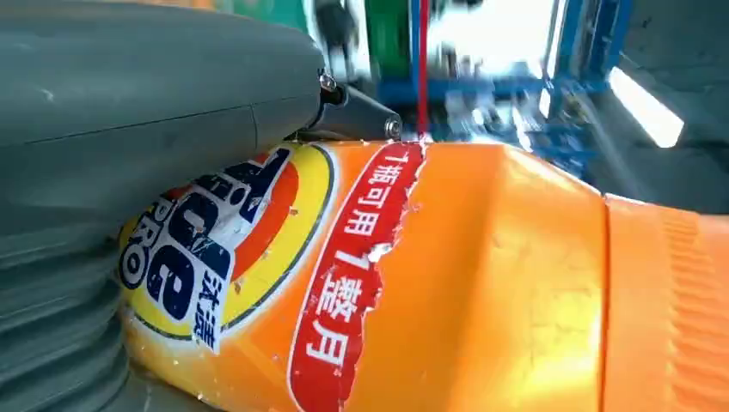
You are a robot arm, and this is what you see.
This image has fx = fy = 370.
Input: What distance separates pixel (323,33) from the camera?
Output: 88.8 cm
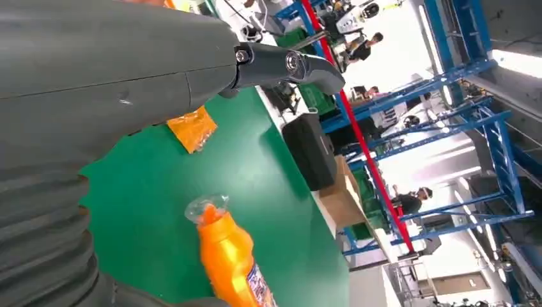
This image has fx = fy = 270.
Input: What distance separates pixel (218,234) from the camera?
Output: 37.4 cm
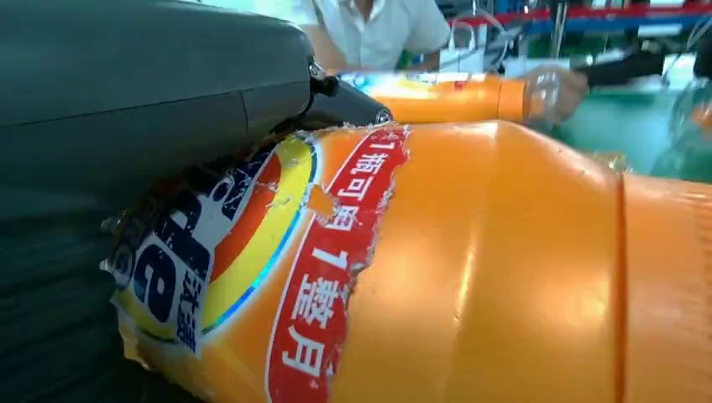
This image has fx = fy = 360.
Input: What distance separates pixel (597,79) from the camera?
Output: 67.2 cm
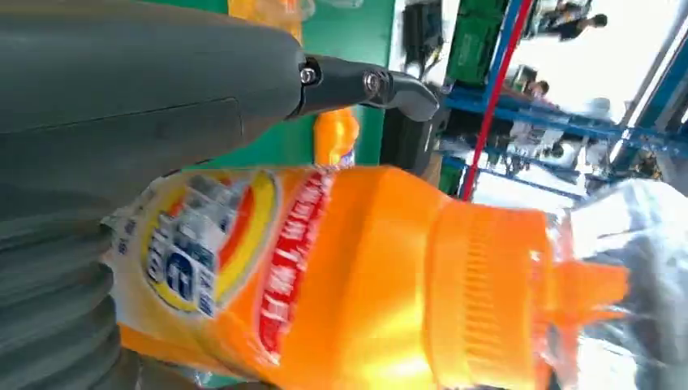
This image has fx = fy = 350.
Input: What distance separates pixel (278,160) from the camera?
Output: 53.5 cm
